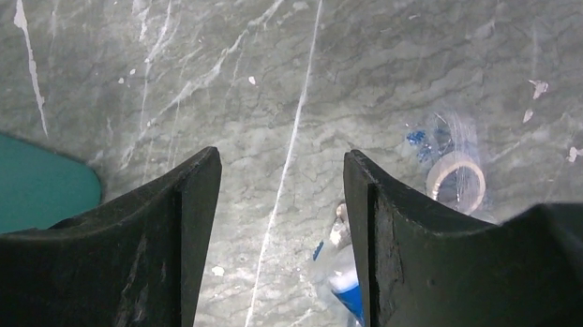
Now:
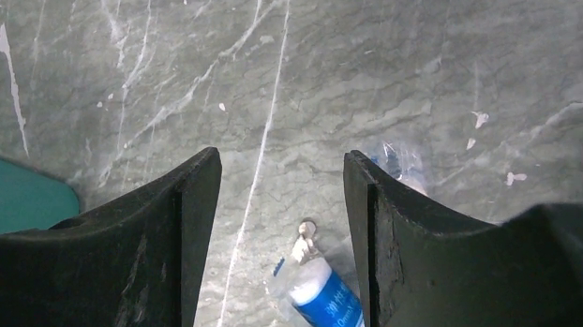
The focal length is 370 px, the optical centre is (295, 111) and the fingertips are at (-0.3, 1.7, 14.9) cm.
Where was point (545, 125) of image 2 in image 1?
out of view
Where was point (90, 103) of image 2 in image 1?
[111, 79]
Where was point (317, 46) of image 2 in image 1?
[355, 12]
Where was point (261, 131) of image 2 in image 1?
[294, 106]
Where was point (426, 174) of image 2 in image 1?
[480, 149]
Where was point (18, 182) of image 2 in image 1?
[37, 162]
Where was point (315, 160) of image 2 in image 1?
[354, 136]
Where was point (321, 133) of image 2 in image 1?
[360, 107]
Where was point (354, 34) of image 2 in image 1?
out of view
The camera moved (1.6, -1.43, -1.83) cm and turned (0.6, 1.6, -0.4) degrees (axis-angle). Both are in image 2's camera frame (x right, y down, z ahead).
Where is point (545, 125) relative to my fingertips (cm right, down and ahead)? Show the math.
In image 1: out of view, so can't triangulate
Depth ≈ 21.8 cm
Right of the camera ≈ 14.9 cm
Down from the camera ≈ 0.8 cm
From the fingertips = (right, down, depth) - fingertips = (14.9, 0.8, 21.8) - (-0.3, 1.7, 14.9) = (15.2, -0.9, 6.9) cm
Between the fingers? no
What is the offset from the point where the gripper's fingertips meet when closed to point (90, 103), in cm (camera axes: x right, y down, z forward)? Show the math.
In image 1: (111, 79)
Lens distortion: small
Corrected for the turn = (111, 79) rotated by (-0.6, -1.6, 0.4) degrees = (98, 81)
Parallax in y = 81 - 103 = -22 px
Pixels from centre = 81 - 111 = -30 px
Depth = (focal length * move down - pixels from centre * move ahead) / parallax = (370 * (-1.43) - (-30) * (-1.83)) / (-22) = (-529.1 - 54.9) / (-22) = -584 / (-22) = 26.5 cm
Right of the camera ≈ -14.9 cm
Down from the camera ≈ -0.6 cm
From the fingertips = (right, down, depth) - fingertips = (-14.9, -0.6, 26.5) - (-0.3, 1.7, 14.9) = (-14.6, -2.3, 11.6) cm
Between the fingers? no
